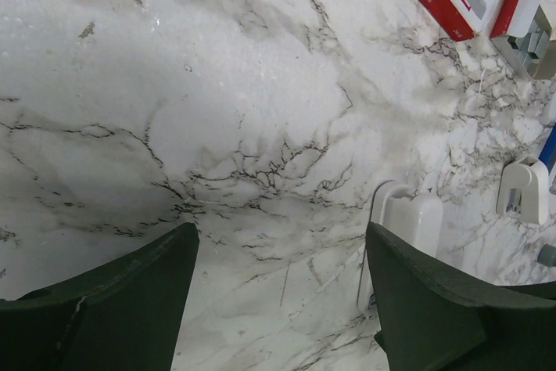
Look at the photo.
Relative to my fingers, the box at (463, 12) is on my right.
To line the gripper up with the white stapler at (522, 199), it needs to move 23.1 centimetres to the right.
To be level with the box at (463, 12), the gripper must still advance 12.5 centimetres.
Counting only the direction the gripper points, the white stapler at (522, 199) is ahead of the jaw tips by 12.1 centimetres.
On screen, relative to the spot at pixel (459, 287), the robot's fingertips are higher.
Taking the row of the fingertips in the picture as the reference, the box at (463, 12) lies above it.
